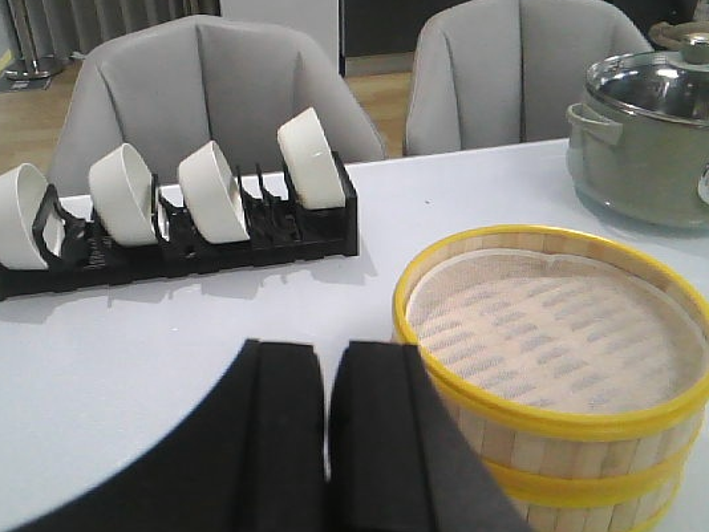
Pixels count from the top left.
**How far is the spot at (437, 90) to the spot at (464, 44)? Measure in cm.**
about 10.4 cm

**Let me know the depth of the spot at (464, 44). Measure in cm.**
about 107.5 cm

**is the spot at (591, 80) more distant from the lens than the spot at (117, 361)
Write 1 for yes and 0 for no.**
1

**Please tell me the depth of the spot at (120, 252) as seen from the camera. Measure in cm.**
about 70.1 cm

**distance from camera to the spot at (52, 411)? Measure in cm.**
about 55.3 cm

